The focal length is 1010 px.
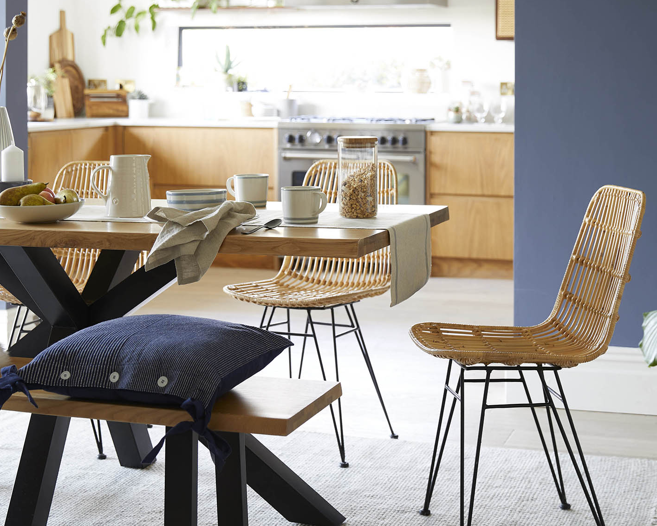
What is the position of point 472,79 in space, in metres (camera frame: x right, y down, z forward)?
(0.92, -1.18, 6.53)

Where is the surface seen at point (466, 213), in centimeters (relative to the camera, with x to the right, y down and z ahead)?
(82, -29, 601)

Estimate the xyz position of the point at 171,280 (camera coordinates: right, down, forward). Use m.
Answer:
(-0.37, 0.04, 2.36)

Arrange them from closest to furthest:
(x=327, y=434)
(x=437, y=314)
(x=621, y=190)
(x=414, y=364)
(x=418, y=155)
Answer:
(x=621, y=190)
(x=327, y=434)
(x=414, y=364)
(x=437, y=314)
(x=418, y=155)

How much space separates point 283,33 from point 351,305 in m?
3.99

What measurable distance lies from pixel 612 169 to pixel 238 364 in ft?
6.50

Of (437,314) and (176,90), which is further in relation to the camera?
(176,90)

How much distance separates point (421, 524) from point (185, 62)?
16.5 ft

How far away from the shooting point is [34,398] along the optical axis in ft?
6.60

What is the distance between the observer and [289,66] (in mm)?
6864

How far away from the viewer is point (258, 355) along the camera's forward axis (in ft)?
6.71

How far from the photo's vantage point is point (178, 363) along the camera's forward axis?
1.91m

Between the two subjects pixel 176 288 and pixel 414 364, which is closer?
pixel 414 364

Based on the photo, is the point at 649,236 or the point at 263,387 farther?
the point at 649,236

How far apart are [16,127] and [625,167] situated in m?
2.45

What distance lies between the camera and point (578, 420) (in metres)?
3.44

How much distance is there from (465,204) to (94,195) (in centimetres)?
284

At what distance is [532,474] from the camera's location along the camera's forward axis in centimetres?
289

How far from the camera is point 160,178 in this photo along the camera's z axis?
639cm

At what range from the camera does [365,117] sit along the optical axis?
21.6ft

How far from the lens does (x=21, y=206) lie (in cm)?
225

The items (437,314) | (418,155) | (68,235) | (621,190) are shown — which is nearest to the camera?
(68,235)

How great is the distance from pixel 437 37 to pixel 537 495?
4411 mm
